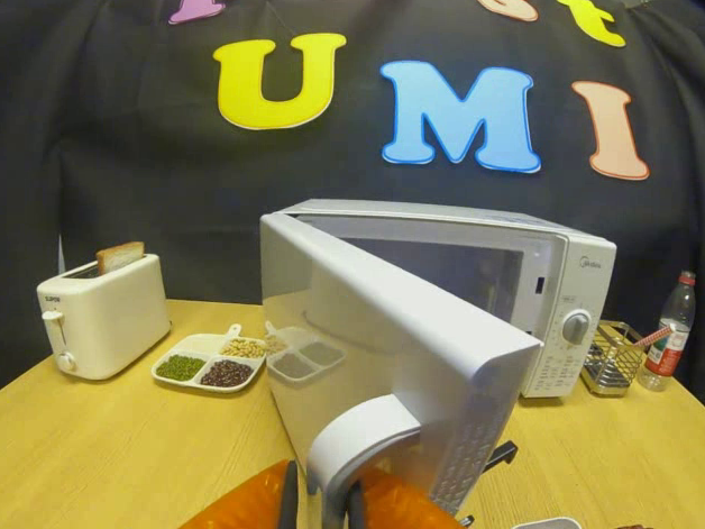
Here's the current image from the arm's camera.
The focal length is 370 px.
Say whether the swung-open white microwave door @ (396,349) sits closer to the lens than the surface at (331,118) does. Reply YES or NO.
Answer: YES
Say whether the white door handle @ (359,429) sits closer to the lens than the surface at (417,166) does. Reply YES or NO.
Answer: YES
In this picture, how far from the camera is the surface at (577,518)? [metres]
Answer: 0.211 m
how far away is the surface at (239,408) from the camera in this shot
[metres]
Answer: 0.399 m
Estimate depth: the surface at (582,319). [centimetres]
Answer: 37.3 cm
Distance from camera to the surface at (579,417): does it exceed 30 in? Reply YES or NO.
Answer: NO
